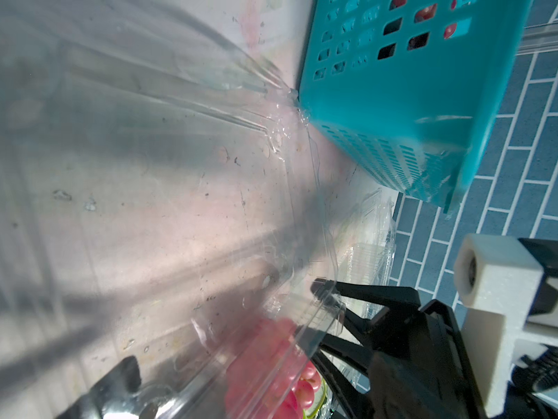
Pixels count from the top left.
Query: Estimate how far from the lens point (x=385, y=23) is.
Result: 5.1 inches
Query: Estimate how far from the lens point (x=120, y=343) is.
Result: 3.9 inches
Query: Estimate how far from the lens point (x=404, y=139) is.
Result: 5.2 inches
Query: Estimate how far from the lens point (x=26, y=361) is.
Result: 2.8 inches
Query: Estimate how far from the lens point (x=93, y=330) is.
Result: 3.5 inches
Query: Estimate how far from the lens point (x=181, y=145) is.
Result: 4.2 inches
